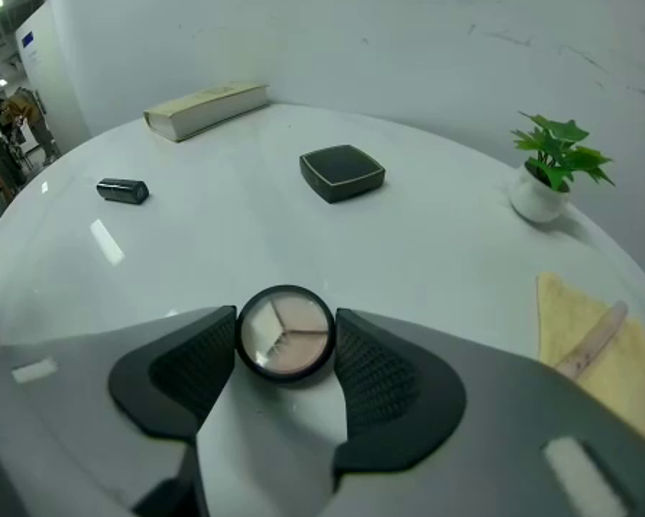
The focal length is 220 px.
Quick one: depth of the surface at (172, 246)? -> 15.4 centimetres.
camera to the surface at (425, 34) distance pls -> 19.9 centimetres.
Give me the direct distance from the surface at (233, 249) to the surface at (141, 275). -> 7.7 centimetres.
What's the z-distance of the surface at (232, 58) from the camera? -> 33.3 centimetres.
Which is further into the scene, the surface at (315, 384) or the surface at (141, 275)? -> The surface at (141, 275).
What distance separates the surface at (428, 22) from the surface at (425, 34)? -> 1.8 centimetres.
